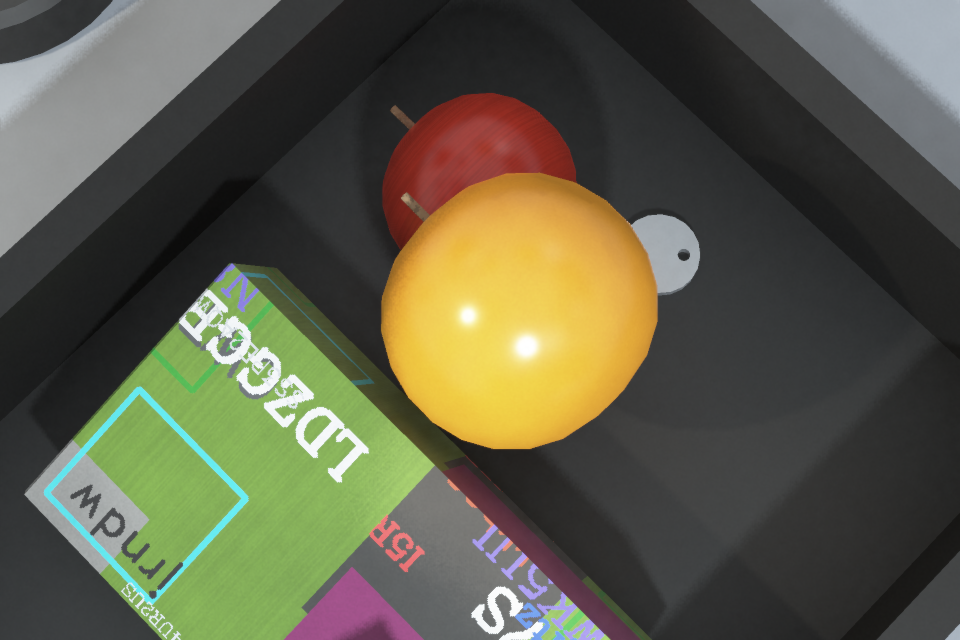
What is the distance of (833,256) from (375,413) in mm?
170

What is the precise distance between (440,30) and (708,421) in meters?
0.157

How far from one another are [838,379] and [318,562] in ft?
0.589

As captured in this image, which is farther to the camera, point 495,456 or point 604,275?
point 495,456

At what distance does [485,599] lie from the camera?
1.694 ft

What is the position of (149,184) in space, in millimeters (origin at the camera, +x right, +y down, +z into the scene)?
(-95, -39, 535)

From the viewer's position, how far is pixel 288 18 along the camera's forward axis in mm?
543

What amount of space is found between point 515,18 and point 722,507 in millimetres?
175

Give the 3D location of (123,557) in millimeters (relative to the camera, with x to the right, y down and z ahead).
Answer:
(-103, 69, 539)

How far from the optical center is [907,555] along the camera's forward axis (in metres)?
0.580

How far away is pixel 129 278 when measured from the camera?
582mm

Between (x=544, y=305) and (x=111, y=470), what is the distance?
0.145 m

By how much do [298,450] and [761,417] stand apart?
153 millimetres

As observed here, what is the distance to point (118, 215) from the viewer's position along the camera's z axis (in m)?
0.534

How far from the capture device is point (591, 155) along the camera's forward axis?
60.9 cm

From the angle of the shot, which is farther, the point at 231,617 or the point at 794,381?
the point at 794,381

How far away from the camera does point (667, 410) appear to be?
1.937 ft

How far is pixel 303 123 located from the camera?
59.9 centimetres

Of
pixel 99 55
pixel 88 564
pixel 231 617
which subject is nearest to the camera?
pixel 231 617

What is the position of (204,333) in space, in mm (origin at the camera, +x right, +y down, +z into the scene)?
(-79, 4, 534)

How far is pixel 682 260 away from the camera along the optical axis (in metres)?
0.601

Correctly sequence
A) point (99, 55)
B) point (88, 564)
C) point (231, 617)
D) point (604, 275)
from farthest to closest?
point (99, 55) > point (88, 564) > point (231, 617) > point (604, 275)
